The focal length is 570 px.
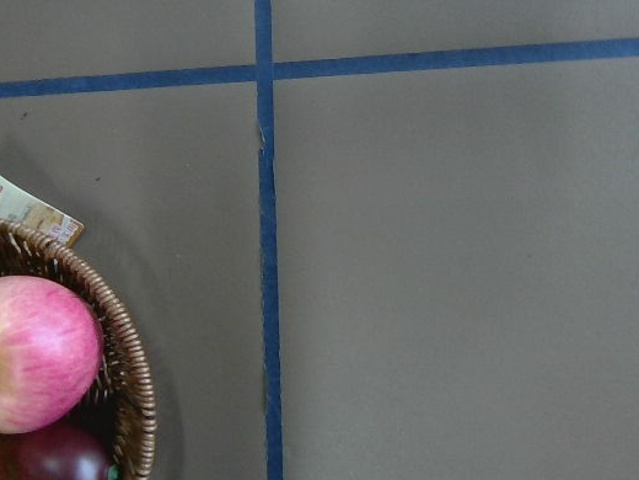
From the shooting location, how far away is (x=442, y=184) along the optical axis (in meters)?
0.33

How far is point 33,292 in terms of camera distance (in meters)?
0.29

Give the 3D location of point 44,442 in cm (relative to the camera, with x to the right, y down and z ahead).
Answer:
(-15.0, 11.1, 30.8)

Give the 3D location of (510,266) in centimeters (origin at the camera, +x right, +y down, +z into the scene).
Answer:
(10.9, 1.5, 32.9)

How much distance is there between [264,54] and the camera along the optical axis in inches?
13.31

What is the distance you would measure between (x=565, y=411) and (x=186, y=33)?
1.034ft

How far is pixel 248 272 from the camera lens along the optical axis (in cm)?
34.7

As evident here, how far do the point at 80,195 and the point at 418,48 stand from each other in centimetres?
22.7

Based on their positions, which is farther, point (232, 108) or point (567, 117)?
point (232, 108)

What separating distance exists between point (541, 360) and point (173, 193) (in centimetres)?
23.8

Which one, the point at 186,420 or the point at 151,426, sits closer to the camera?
the point at 151,426

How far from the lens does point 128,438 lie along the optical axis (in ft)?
1.09

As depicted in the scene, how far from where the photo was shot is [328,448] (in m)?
0.35

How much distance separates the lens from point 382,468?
345 mm

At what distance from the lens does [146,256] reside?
0.35m

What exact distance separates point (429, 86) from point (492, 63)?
1.45 inches

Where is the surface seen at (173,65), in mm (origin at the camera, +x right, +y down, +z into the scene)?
(-90, -107, 345)

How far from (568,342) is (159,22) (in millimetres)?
308

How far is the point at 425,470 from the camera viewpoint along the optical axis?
342 millimetres

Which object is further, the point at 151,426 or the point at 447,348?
the point at 447,348

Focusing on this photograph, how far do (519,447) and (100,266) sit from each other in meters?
0.28
